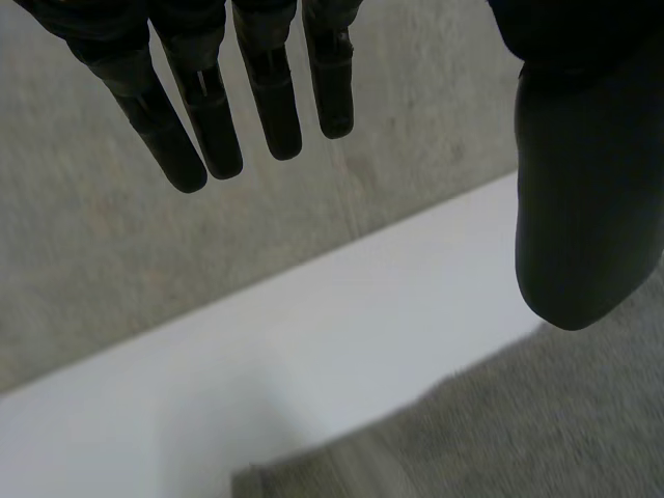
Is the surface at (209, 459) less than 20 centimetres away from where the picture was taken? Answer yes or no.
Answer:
No
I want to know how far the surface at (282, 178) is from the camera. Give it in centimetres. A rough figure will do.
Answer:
About 56 centimetres
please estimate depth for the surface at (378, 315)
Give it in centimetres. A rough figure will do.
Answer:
About 45 centimetres
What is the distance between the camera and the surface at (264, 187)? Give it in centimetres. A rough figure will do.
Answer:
About 55 centimetres
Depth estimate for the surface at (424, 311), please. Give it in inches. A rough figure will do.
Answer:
About 17 inches
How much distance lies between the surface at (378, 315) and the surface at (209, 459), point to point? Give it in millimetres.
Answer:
About 217 millimetres
